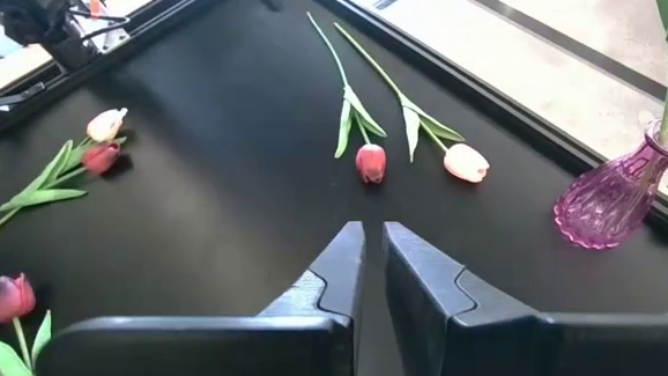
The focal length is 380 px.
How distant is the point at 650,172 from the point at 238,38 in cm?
55.6

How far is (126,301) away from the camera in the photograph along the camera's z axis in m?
0.417

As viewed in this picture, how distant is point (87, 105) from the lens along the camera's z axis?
581mm

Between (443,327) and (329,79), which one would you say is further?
(329,79)

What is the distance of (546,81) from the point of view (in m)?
1.459

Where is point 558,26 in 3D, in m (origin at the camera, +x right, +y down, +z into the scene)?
(0.984, -0.707, 1.582)

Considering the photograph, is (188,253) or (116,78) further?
(116,78)

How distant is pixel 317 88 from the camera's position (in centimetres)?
51.8

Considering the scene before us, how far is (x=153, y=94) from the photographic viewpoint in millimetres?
567

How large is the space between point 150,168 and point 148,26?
28.3 cm

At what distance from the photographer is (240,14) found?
0.626 m

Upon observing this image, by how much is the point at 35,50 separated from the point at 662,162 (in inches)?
34.67

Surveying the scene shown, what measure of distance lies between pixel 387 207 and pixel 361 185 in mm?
41

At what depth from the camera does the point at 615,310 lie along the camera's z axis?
332mm

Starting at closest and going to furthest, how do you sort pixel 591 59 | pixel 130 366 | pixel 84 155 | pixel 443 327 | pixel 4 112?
pixel 130 366
pixel 443 327
pixel 84 155
pixel 4 112
pixel 591 59

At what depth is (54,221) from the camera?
1.590ft

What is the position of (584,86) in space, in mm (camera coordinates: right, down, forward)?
(978, -397, 1417)

